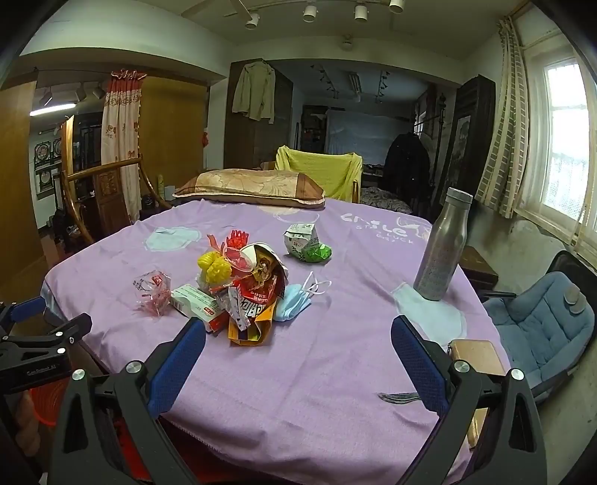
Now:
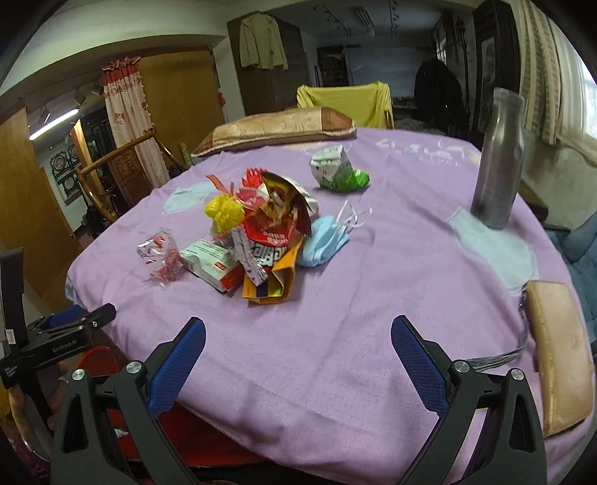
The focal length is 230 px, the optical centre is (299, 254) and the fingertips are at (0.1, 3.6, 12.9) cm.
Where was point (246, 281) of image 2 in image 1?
[230, 326]
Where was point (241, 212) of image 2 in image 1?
[229, 270]
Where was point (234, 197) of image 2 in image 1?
[223, 256]
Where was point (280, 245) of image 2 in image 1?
[262, 302]
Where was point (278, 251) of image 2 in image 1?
[260, 307]
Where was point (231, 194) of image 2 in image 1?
[221, 252]
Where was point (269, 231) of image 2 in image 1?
[255, 291]
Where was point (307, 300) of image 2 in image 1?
[276, 346]
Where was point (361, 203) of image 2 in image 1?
[322, 273]
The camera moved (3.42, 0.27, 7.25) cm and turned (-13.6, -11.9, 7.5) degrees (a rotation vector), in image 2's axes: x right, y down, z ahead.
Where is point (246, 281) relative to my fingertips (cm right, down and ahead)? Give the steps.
Match in image 1: (230, 326)
Lens distortion: too large to triangulate
Estimated depth ≈ 22.5 cm
Right of the camera = (x − centre x) × depth ÷ focal length = (246 − 299) × 22.5 ÷ 230 = -5.2 cm
Down from the camera = (y − centre y) × depth ÷ focal length = (281 − 254) × 22.5 ÷ 230 = 2.6 cm
From the fingertips = (right, down, depth) − fingertips = (-5.2, 2.6, 22.5) − (0.1, 3.6, 12.9) = (-5.3, -1.0, 9.6) cm
Between the fingers? no
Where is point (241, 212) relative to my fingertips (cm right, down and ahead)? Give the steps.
Match in image 1: (229, 270)
Lens distortion: small
Without the rotation = (229, 270) rotated by (13.6, 11.9, -7.5) degrees = (278, 221)
Disparity in x = 278 − 241 = 37 px
Pixels from centre = 278 − 299 = -21 px
Depth = (focal length × move right − pixels from centre × move ahead) ÷ disparity = (230 × 3.42 − (-21) × 7.25) ÷ 37 = (786.6 − (-152.25)) ÷ 37 = 938.85 ÷ 37 = 25.4 cm
Right of the camera ≈ -6.6 cm
Down from the camera ≈ -4.8 cm
From the fingertips = (right, down, depth) − fingertips = (-6.6, -4.8, 25.4) − (0.1, 3.6, 12.9) = (-6.7, -8.4, 12.5) cm
Between the fingers? no
